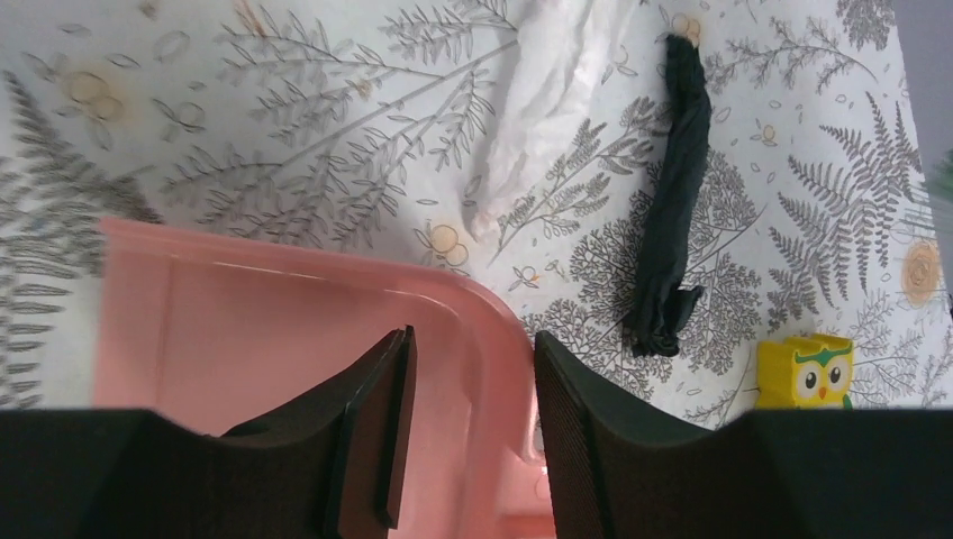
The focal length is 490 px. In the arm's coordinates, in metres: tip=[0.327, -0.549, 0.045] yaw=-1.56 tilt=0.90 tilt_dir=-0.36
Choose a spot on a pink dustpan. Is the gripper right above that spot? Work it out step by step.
Pink dustpan: pixel (239, 317)
Going straight down, the gripper lands at: (444, 324)
Gap right in the picture ~ -0.065 m
Gap up in the picture ~ 0.005 m
Picture right, in the arm's axes = (cos(yaw), sin(yaw)) = (cos(-1.56), sin(-1.56)) = (0.011, -1.000)
Picture up, in the arm's axes = (-sin(yaw), cos(yaw)) = (1.000, 0.011)
Move = gap right * picture right + gap up * picture up = -0.065 * (0.011, -1.000) + 0.005 * (1.000, 0.011) = (0.004, 0.065) m
Target = tip + move = (0.327, -0.549) + (0.004, 0.065) = (0.331, -0.484) m
Distance to move = sqrt(0.004**2 + 0.065**2) = 0.065 m
Lined up (within 0.02 m)? 0.065 >= 0.02, so no
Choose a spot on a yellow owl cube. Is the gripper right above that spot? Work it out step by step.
Yellow owl cube: pixel (805, 364)
Going straight down, the gripper lands at: (444, 324)
Gap right in the picture ~ 0.177 m
Gap up in the picture ~ -0.028 m
Picture right, in the arm's axes = (cos(yaw), sin(yaw)) = (cos(-1.56), sin(-1.56)) = (0.011, -1.000)
Picture up, in the arm's axes = (-sin(yaw), cos(yaw)) = (1.000, 0.011)
Move = gap right * picture right + gap up * picture up = 0.177 * (0.011, -1.000) + (-0.028) * (1.000, 0.011) = (-0.026, -0.177) m
Target = tip + move = (0.327, -0.549) + (-0.026, -0.177) = (0.301, -0.726) m
Distance to move = sqrt((-0.026)**2 + (-0.177)**2) = 0.179 m
Lined up (within 0.02 m)? 0.179 >= 0.02, so no
